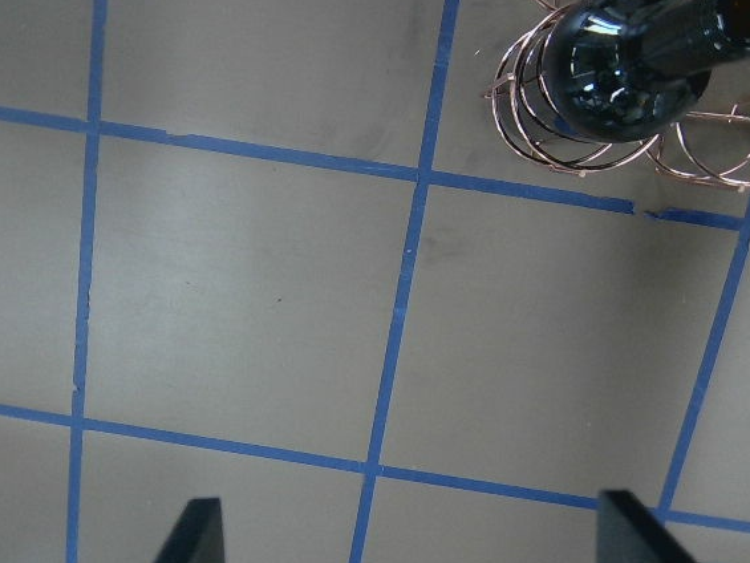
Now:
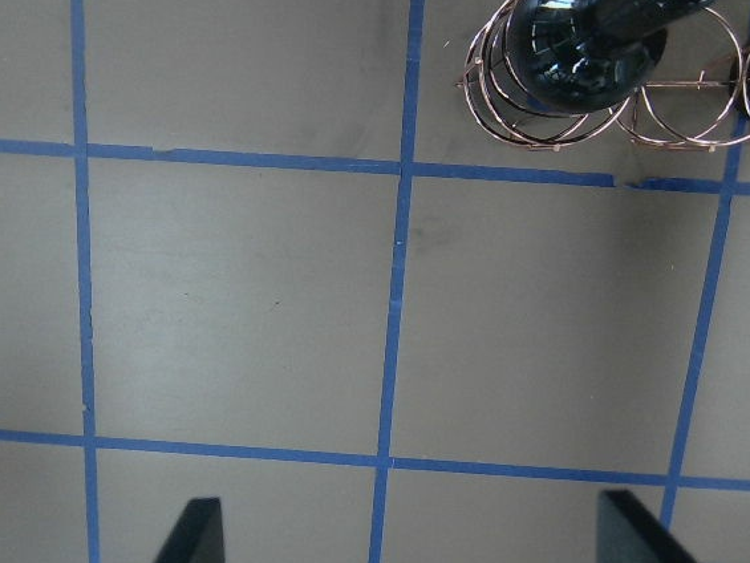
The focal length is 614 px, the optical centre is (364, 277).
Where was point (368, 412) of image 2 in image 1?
[361, 418]
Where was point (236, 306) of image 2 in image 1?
[238, 299]
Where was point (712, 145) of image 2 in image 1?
[741, 185]
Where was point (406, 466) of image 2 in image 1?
[395, 476]
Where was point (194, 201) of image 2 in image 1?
[204, 189]
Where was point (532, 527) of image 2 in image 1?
[516, 548]
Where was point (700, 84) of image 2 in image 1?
[731, 117]
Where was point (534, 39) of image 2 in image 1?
[573, 62]
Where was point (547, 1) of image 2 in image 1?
[591, 25]
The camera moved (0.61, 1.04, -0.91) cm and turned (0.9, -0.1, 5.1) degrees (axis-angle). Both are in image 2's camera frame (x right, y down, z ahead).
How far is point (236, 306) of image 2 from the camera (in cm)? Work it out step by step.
Same point in image 1: (238, 299)
Lens distortion: small
Corrected for the turn = (238, 299) rotated by (-0.9, 0.1, -5.1) degrees = (242, 320)
Disparity in y = 320 - 306 = 14 px
Pixels from centre = 320 - 277 = 43 px
Depth = (focal length * move down - pixels from centre * move ahead) / disparity = (614 * 1.04 - 43 * (-0.91)) / 14 = (638.56 - (-39.13)) / 14 = 677.69 / 14 = 48.4 cm
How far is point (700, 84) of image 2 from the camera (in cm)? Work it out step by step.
Same point in image 1: (731, 117)
Lens distortion: small
Corrected for the turn = (731, 117) rotated by (-0.9, 0.1, -5.1) degrees = (716, 95)
Disparity in x = 716 - 700 = 16 px
Pixels from centre = 716 - 364 = 352 px
Depth = (focal length * move right - pixels from centre * move ahead) / disparity = (614 * 0.61 - 352 * (-0.91)) / 16 = (374.54 - (-320.32)) / 16 = 694.86 / 16 = 43.4 cm
